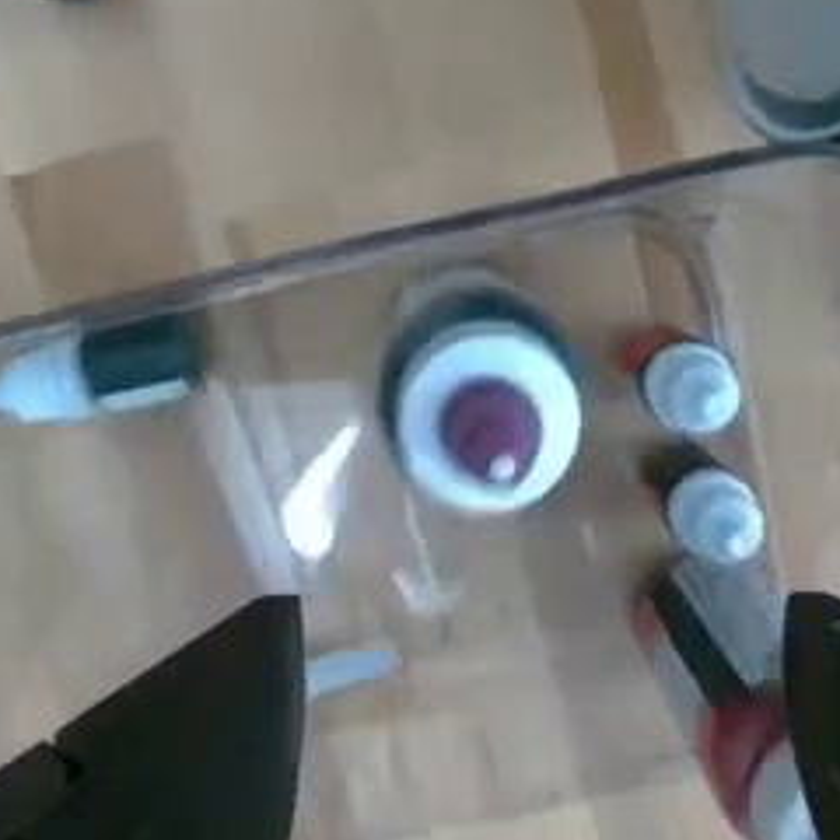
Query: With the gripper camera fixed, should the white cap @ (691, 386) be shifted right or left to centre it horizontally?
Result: left
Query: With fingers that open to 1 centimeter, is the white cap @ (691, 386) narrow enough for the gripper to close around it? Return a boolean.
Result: false
